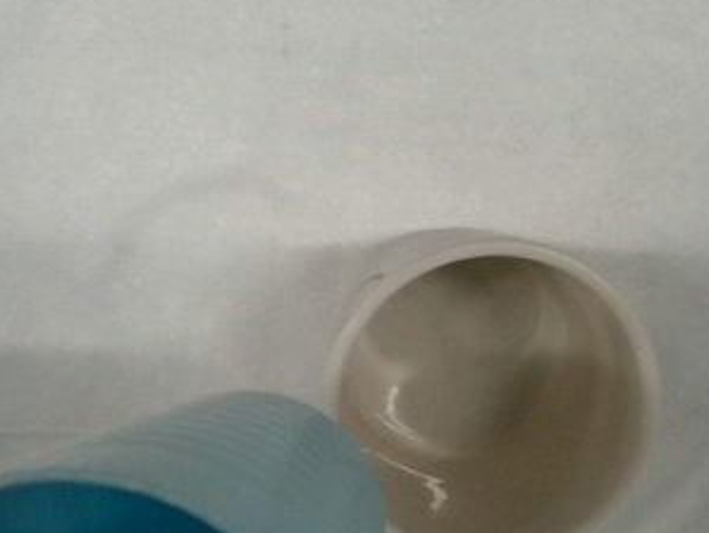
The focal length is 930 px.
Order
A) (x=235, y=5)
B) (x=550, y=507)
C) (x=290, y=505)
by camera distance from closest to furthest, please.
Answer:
(x=290, y=505) < (x=550, y=507) < (x=235, y=5)

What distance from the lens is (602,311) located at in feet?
1.011

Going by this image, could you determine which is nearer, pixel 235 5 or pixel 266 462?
pixel 266 462

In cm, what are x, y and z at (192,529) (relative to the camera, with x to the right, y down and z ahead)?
(-3.6, 6.0, 21.0)

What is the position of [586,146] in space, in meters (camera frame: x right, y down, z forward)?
(0.083, -0.042, 0.327)

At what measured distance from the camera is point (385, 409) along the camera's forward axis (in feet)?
1.102

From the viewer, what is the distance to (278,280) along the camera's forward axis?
1.084 ft

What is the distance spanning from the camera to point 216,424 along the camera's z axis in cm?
18.3

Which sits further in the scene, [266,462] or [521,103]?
[521,103]

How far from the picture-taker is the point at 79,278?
0.329 m

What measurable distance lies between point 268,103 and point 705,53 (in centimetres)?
15.6

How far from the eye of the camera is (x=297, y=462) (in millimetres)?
178

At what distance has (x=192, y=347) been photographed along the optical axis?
0.333 metres

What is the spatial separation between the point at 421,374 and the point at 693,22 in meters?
0.158

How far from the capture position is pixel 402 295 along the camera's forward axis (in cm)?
33.0

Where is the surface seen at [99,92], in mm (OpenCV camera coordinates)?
(-86, -58, 321)

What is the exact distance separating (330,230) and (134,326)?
0.077m

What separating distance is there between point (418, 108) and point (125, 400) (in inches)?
5.76

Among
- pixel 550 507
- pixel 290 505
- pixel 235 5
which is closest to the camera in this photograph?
pixel 290 505

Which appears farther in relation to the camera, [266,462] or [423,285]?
[423,285]

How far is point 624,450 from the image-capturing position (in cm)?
26.3

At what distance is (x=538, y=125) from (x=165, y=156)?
0.130m

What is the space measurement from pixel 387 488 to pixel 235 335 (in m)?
0.077
